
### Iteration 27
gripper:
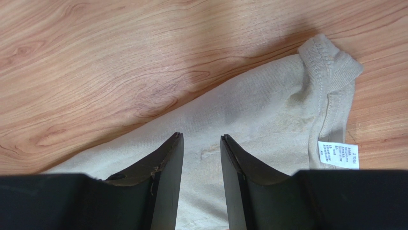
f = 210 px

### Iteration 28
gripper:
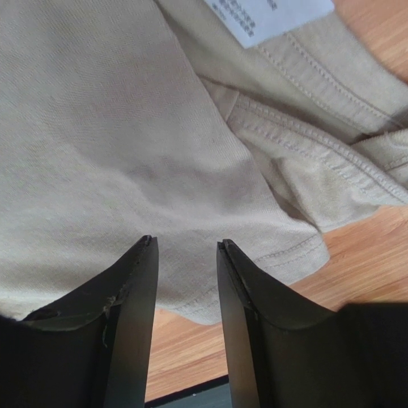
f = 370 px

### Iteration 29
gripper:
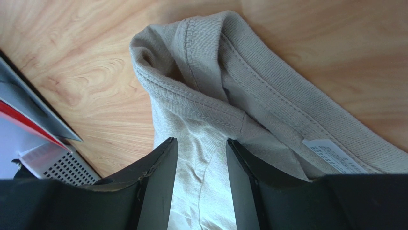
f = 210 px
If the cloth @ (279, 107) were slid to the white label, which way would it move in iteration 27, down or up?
Down.

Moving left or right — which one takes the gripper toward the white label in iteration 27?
Right.

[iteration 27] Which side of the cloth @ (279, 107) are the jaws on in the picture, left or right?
Left.

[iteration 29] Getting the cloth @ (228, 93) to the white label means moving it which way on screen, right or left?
Right.

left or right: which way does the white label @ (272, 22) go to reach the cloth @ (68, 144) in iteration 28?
Left.

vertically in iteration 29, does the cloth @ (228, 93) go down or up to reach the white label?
Down.

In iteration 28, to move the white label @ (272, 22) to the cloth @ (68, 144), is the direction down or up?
Down.

